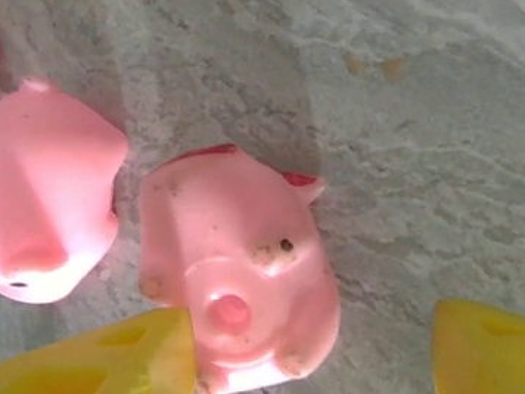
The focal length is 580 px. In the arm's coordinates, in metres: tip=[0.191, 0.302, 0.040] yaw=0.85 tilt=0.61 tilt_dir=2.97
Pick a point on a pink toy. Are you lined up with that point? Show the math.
Pink toy: pixel (232, 242)
Going straight down, the gripper lands at: (322, 325)
Error right in the image ≈ -0.012 m
Error up in the image ≈ 0.015 m
Image right, in the arm's axes = (cos(yaw), sin(yaw)) = (cos(0.85), sin(0.85)) = (0.660, 0.751)
Image up, in the arm's axes = (-sin(yaw), cos(yaw)) = (-0.751, 0.660)
Move = error right × image right + error up × image up = -0.012 × (0.660, 0.751) + 0.015 × (-0.751, 0.660) = (-0.019, 0.001) m
New position = tip + move = (0.191, 0.302) + (-0.019, 0.001) = (0.172, 0.303) m
Distance to move = √((-0.019)² + 0.001²) = 0.019 m
Lined up (within 0.02 m)? 0.019 < 0.02, so yes
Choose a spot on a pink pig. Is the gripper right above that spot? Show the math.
Pink pig: pixel (31, 225)
Going straight down, the gripper lands at: (322, 325)
Error right in the image ≈ -0.057 m
Error up in the image ≈ 0.016 m
Image right, in the arm's axes = (cos(yaw), sin(yaw)) = (cos(0.85), sin(0.85)) = (0.660, 0.751)
Image up, in the arm's axes = (-sin(yaw), cos(yaw)) = (-0.751, 0.660)
Move = error right × image right + error up × image up = -0.057 × (0.660, 0.751) + 0.016 × (-0.751, 0.660) = (-0.050, -0.032) m
New position = tip + move = (0.191, 0.302) + (-0.050, -0.032) = (0.141, 0.270) m
Distance to move = √((-0.050)² + (-0.032)²) = 0.059 m
Lined up (within 0.02 m)? 0.059 ≥ 0.02, so no
